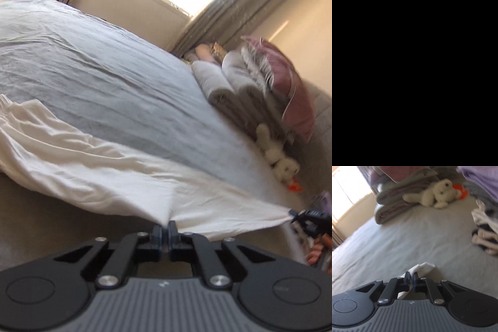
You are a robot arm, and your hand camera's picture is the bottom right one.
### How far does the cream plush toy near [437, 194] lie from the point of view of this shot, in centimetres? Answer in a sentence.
Seen from the camera, the cream plush toy near [437, 194] lies at a depth of 41.9cm.

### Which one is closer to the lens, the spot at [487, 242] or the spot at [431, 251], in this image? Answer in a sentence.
The nearer to the camera, of the spot at [487, 242] and the spot at [431, 251], is the spot at [487, 242].

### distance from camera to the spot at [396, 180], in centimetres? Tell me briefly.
The spot at [396, 180] is at a depth of 41.0cm.

